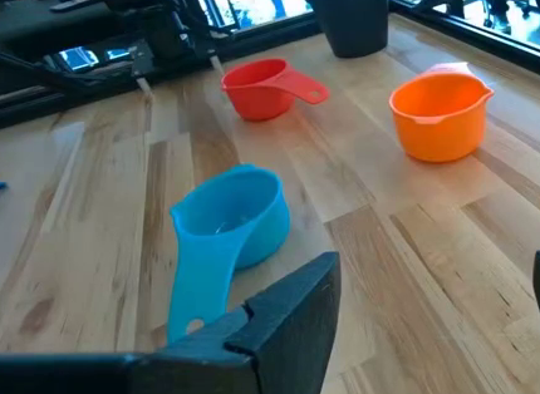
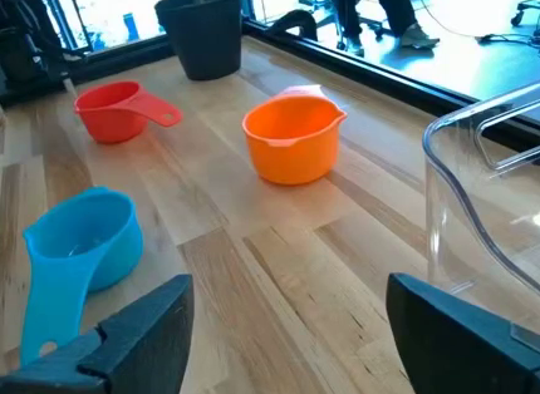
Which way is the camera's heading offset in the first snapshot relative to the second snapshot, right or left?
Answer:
left
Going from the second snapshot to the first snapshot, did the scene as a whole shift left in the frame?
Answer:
no
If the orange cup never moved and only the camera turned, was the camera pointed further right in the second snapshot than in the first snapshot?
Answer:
yes
